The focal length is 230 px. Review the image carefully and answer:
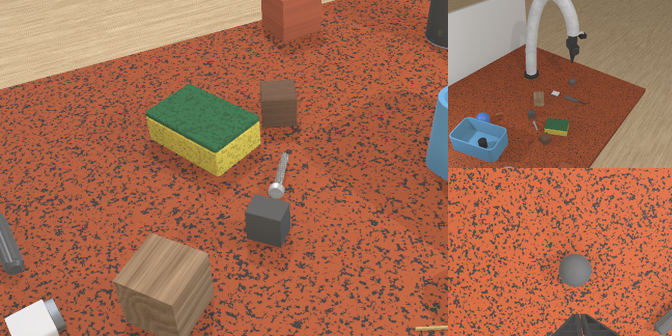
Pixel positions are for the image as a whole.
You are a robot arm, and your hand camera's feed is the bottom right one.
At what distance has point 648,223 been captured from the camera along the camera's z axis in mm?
284

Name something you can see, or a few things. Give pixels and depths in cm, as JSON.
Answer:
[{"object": "ball", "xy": [575, 270], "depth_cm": 25.1}]

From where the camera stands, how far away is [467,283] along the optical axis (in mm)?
295

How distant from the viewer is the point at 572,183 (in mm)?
281

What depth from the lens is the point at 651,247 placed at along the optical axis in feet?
0.94

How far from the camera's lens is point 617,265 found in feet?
0.95

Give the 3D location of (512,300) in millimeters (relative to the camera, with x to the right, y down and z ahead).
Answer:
(-62, 63, 296)

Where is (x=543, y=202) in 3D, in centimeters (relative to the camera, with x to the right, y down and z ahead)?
(-2.0, -6.2, 28.3)

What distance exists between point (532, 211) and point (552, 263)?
2.80 inches

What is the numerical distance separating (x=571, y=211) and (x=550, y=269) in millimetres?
78

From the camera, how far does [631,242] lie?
11.29 inches

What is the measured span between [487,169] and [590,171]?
127 millimetres

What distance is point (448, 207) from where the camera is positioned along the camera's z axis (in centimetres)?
28.6

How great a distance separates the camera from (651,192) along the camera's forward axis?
280 mm

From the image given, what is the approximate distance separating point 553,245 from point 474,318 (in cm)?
14.2
